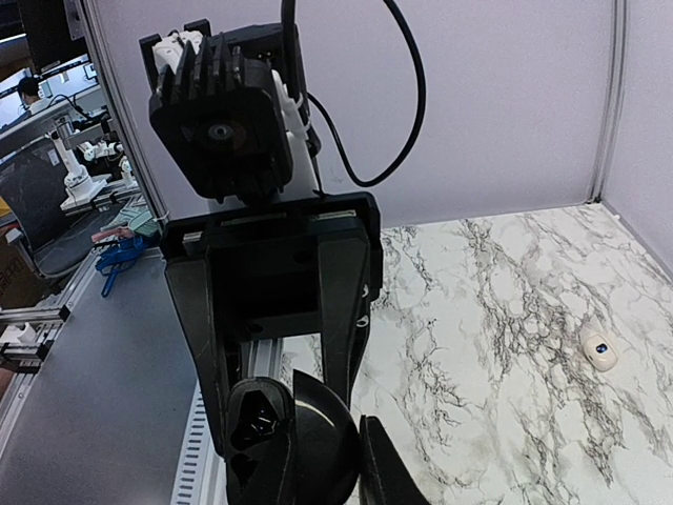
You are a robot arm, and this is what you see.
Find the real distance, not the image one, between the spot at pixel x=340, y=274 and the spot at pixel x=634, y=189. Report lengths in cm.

~81.5 centimetres

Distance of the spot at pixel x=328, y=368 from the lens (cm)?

~12.0 centimetres

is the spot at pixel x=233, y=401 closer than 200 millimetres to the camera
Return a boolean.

true

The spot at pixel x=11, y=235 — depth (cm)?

~136.8 centimetres

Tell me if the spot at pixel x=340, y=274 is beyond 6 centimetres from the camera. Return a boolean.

true

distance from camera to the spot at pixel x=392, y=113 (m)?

~0.633 metres

